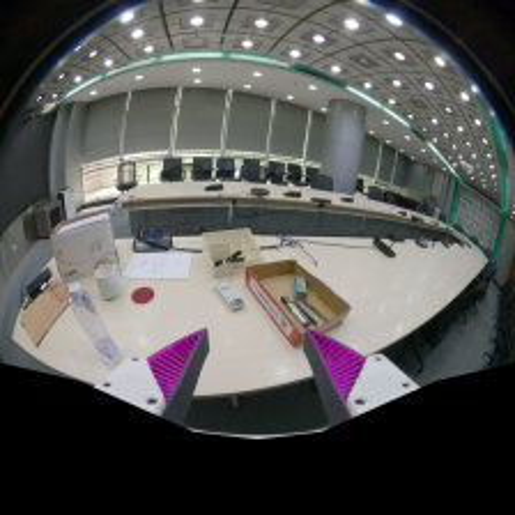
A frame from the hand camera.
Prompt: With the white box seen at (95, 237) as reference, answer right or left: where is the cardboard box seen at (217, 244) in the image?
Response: right

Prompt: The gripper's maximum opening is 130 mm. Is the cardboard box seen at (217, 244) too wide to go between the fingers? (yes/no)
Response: Yes

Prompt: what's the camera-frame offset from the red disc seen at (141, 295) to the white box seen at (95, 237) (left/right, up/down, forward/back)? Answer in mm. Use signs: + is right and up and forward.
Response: (-230, +212, -26)

